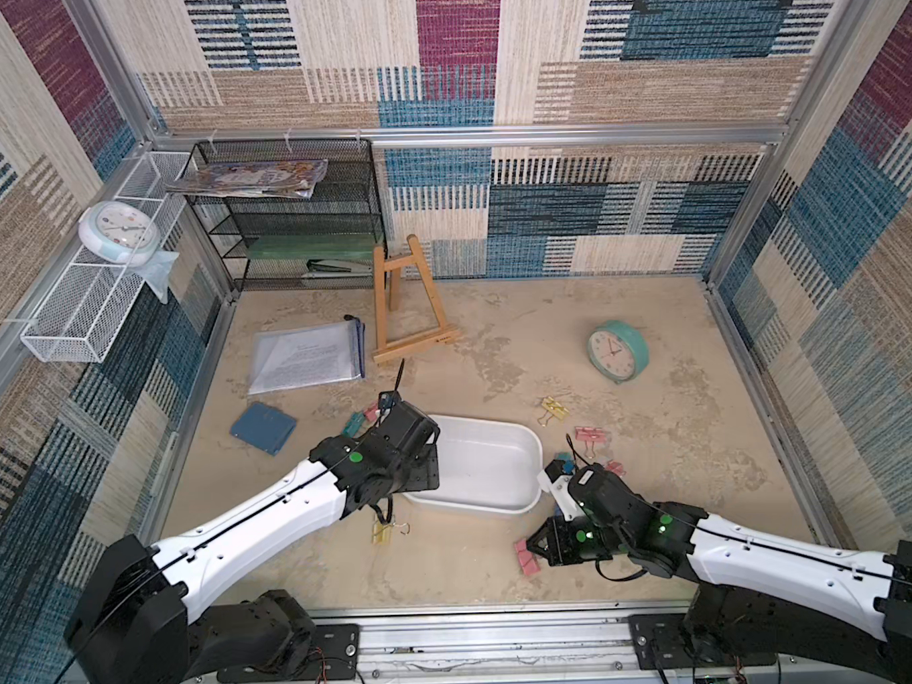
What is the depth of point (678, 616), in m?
0.770
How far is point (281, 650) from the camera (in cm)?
62.9
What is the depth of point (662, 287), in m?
1.223
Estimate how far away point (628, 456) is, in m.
0.956
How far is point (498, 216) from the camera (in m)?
1.130
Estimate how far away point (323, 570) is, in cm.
82.7
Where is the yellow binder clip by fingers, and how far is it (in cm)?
(558, 411), 98.3 cm
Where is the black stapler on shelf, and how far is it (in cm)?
(313, 265), 112.6 cm
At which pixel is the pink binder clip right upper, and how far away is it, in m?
(591, 436), 0.934 m
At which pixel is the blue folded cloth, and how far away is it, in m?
(264, 428), 0.972 m
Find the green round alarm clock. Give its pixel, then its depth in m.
(618, 352), 0.992 m
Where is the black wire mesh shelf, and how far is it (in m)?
(279, 214), 1.091 m
